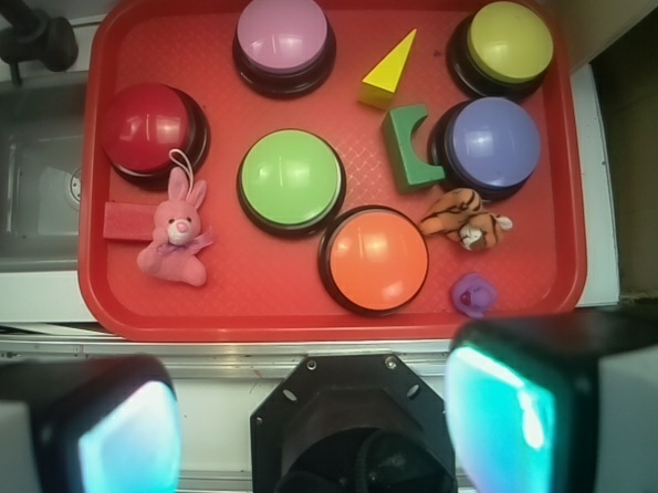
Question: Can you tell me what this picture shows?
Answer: A gripper is over a red tray holding colourful round buttons, a few toy blocks, a pink plush rabbit, a small tiger-striped toy and a little purple toy, with a metal sink to the left.

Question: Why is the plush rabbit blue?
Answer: It's pink, not blue.

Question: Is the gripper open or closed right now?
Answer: It's open.

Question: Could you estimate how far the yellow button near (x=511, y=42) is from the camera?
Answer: 277 millimeters.

